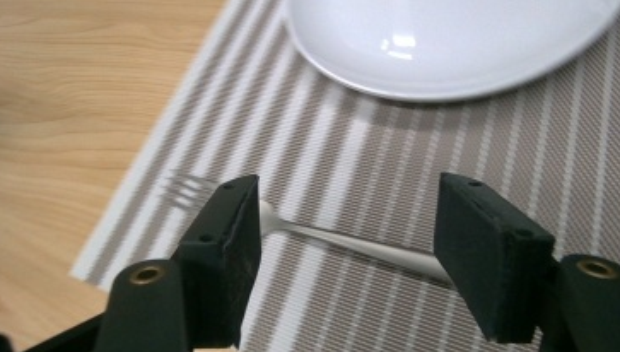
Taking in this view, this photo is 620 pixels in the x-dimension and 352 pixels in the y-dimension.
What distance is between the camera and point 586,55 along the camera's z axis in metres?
0.195

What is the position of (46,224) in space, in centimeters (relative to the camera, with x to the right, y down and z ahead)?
(-17.6, 3.3, 25.2)

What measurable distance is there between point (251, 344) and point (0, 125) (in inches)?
11.66

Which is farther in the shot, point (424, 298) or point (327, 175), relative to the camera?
point (327, 175)

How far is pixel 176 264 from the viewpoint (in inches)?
2.71

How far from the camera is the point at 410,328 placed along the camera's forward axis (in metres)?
0.163

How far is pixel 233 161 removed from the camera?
23.0 centimetres

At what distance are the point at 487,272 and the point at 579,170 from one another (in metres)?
0.134

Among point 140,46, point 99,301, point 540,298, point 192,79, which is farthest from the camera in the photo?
point 140,46

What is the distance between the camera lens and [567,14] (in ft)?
0.659

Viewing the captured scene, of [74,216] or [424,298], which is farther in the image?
[74,216]

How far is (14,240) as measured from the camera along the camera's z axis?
0.254 m

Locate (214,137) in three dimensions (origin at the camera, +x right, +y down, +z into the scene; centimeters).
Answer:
(-6.2, -2.5, 24.4)

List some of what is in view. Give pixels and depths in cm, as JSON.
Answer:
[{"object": "fork", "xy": [342, 243], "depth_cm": 18.7}]

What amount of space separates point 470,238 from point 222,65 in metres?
0.234

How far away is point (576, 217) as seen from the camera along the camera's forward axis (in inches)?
6.42

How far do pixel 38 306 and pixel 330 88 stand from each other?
0.221 m

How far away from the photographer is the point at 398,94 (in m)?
0.196
